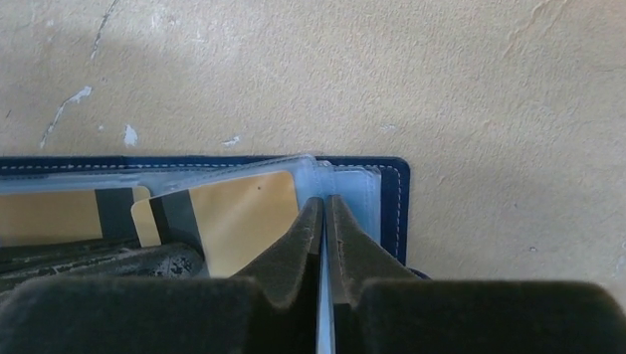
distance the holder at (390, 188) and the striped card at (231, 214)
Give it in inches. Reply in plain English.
In the real scene, the holder at (390, 188) and the striped card at (231, 214) are separated by 2.2 in, point to point.
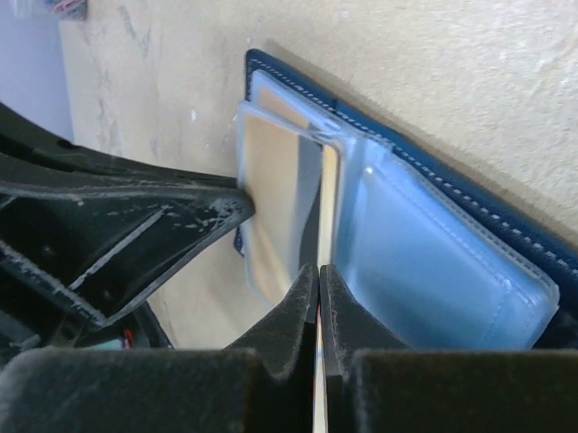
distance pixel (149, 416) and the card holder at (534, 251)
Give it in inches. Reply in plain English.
In the real scene, pixel (149, 416) and the card holder at (534, 251) are separated by 3.7 in, point to point.
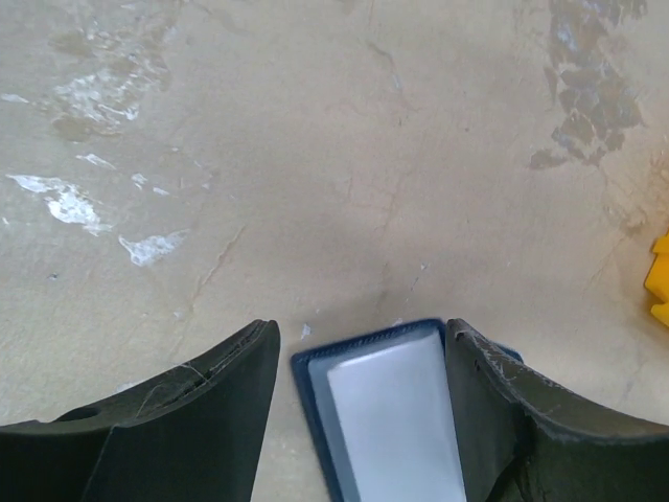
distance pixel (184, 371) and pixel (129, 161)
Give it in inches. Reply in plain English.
In the real scene, pixel (184, 371) and pixel (129, 161) are separated by 6.0 in, point to point.
